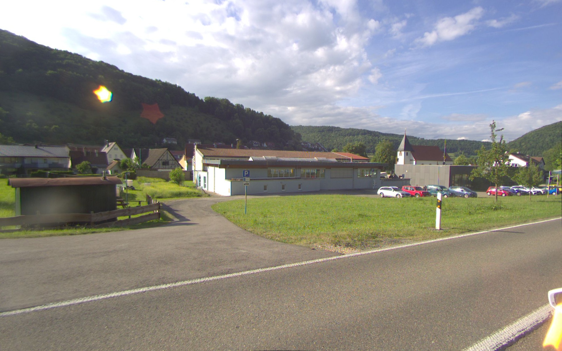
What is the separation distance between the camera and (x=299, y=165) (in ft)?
158

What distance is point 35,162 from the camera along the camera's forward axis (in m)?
72.6

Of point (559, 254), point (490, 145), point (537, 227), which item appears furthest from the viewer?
point (490, 145)

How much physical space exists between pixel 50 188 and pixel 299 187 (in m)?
37.2

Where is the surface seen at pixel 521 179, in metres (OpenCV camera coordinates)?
(27.23, 0.20, 32.98)

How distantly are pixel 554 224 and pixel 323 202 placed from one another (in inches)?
589

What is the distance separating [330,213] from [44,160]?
88.2m

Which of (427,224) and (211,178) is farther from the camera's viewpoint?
(211,178)

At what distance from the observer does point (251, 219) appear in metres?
12.6

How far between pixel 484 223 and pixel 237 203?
60.5 ft

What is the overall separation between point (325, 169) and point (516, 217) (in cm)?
3955

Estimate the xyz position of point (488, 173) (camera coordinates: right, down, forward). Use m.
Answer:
(19.14, -0.36, 26.81)

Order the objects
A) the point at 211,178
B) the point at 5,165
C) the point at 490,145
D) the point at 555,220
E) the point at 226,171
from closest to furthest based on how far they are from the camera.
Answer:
the point at 555,220 < the point at 490,145 < the point at 226,171 < the point at 211,178 < the point at 5,165

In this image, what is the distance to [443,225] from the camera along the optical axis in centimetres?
915

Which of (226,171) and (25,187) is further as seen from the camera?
(226,171)

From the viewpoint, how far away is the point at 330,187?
5040 centimetres

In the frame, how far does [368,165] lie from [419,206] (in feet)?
124

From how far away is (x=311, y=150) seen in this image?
77.5m

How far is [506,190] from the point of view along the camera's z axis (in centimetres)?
4780

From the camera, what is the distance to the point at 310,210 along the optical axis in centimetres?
1800

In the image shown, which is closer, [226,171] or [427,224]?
[427,224]

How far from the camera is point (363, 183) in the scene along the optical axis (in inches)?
2153

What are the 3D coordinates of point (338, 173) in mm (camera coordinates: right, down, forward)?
(9881, -809, 51821)
